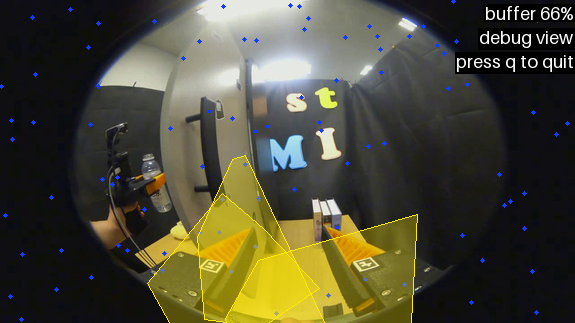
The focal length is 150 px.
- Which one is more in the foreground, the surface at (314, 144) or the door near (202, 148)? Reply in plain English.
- It looks like the door near (202, 148) is nearer.
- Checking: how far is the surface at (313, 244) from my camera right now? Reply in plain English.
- 0.562 m or so.
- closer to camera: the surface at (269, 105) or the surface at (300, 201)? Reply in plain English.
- The surface at (300, 201), by the look of it.
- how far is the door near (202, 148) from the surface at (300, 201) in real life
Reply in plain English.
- 0.913 m
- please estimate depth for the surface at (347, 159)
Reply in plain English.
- The surface at (347, 159) sits about 1.056 m away.
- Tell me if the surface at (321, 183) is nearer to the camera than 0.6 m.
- no
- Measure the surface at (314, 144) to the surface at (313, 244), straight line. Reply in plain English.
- 0.816 m or so.
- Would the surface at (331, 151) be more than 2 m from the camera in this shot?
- no
